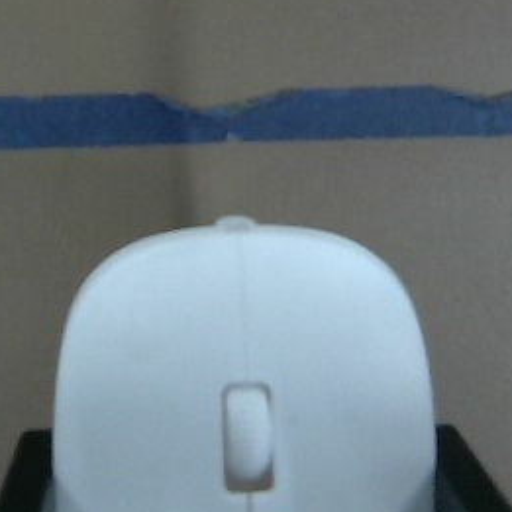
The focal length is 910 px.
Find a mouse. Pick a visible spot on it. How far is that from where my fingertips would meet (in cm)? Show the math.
Where the fingertips would meet: pixel (238, 480), depth ≈ 16.0 cm
Mouse: pixel (246, 420), depth ≈ 13.1 cm
Ahead = object depth − fingertip depth = 13.1 − 16.0 = -2.9 cm
Right of the fingertips ≈ -0.1 cm
Down from the fingertips ≈ -1.9 cm
Distance = √(ahead² + right² + down²) = √((-2.9)² + (-0.1)² + (-1.9)²) = 3.5 cm
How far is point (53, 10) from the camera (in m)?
0.17
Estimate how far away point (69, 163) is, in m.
0.17
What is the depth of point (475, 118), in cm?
17.8
